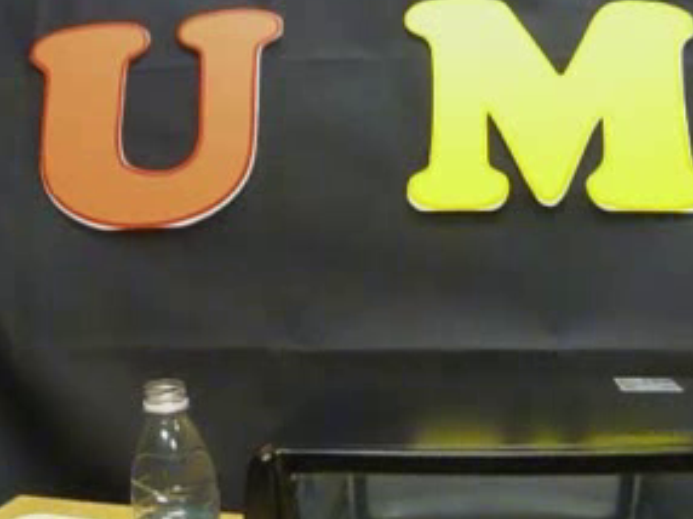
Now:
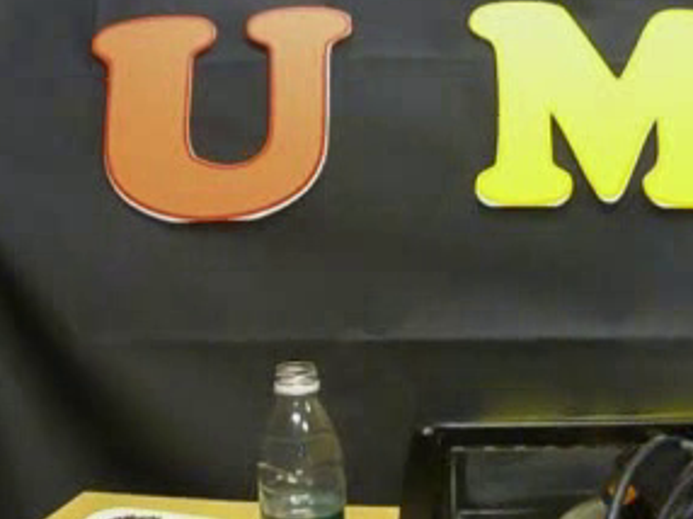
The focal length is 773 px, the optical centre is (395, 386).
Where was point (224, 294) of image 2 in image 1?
[156, 302]
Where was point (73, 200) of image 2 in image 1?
[12, 208]
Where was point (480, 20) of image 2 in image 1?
[417, 18]
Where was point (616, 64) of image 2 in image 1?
[559, 60]
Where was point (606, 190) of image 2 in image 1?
[546, 193]
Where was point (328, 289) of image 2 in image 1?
[259, 297]
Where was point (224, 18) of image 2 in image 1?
[157, 23]
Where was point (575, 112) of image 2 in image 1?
[514, 111]
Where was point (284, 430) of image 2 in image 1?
[155, 447]
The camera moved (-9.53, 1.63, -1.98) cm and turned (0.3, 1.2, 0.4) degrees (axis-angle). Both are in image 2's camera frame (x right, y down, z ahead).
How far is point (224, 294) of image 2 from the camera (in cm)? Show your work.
Match in image 1: (156, 302)
Lens distortion: too large to triangulate
Estimated depth ≈ 86.7 cm
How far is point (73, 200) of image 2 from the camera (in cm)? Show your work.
Match in image 1: (12, 208)
Lens distortion: too large to triangulate
Estimated depth ≈ 82.7 cm
